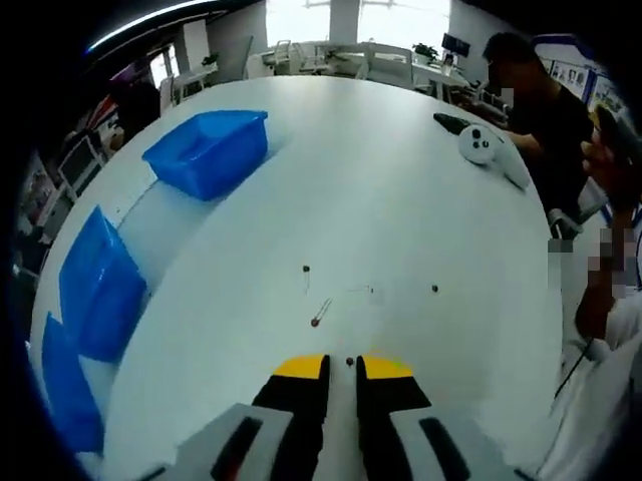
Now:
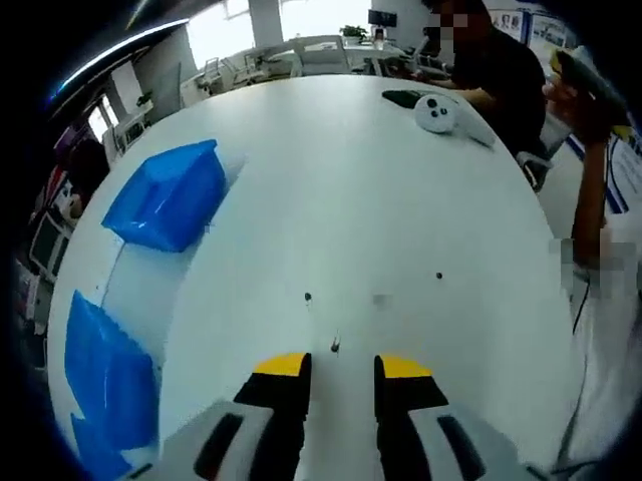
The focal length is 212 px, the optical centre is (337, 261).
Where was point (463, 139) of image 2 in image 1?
[498, 176]
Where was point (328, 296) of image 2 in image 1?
[325, 274]
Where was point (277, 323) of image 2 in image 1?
[271, 285]
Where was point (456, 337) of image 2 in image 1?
[436, 352]
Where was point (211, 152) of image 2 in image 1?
[260, 122]
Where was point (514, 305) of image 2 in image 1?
[503, 341]
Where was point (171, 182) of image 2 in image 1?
[215, 138]
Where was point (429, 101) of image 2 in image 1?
[474, 131]
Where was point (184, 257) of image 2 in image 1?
[207, 206]
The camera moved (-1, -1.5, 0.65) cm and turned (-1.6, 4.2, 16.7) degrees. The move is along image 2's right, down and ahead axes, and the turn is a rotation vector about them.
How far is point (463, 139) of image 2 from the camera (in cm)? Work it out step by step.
Match in image 1: (498, 176)
Lens distortion: too large to triangulate
Depth by eye ≈ 24.4 cm
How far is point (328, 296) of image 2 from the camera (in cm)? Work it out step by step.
Match in image 1: (325, 274)
Lens distortion: small
Without the rotation = (325, 274) rotated by (1.6, -4.2, -16.7) degrees = (313, 273)
Shift in y = 273 - 296 = -23 px
Pixels from centre = 273 - 261 = 12 px
Depth = (focal length · move down - pixels from centre · move ahead) / shift = (212 · (-1.5) - 12 · 0.65) / (-23) = (-318 - 7.8) / (-23) = -325.8 / (-23) = 14.2 cm
